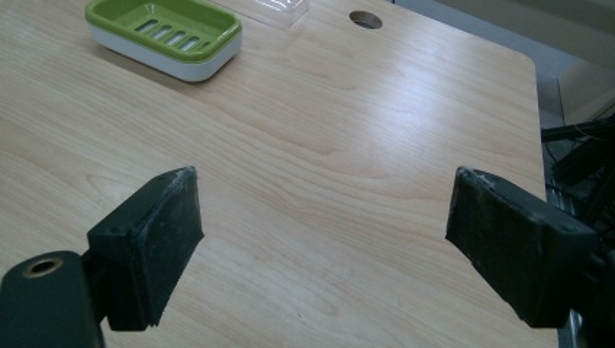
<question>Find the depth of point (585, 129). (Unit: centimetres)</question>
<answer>118.8 cm.</answer>
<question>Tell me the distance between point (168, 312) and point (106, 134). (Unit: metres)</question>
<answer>0.157 m.</answer>
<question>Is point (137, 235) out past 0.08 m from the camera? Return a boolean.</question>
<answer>False</answer>
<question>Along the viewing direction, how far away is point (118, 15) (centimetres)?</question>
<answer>31.8 cm.</answer>
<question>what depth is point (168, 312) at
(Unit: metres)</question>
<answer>0.188 m.</answer>
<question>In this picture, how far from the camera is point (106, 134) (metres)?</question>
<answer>0.256 m.</answer>
